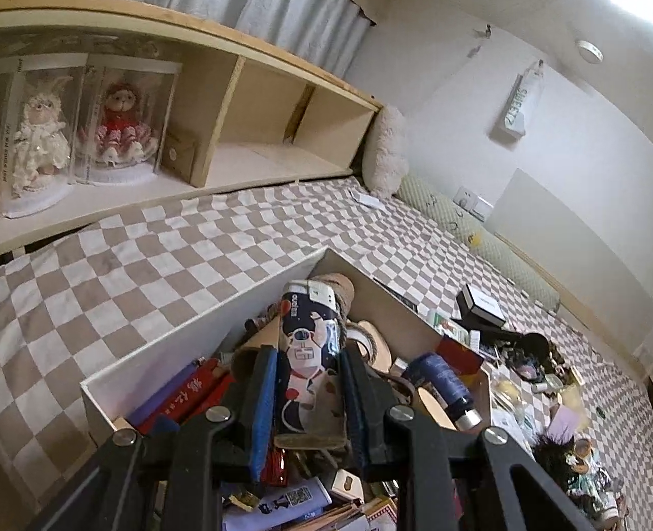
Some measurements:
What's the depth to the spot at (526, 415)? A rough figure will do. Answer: Roughly 47 centimetres.
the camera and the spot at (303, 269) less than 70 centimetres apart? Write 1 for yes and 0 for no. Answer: 1
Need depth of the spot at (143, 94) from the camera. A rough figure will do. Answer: I'd estimate 41 centimetres.
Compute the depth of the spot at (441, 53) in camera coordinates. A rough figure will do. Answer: Depth: 108 centimetres.
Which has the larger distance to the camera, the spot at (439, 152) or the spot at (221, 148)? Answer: That's the spot at (439, 152).
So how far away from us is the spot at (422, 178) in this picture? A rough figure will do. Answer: Looks like 132 centimetres.
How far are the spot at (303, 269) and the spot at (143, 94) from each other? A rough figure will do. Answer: approx 42 centimetres
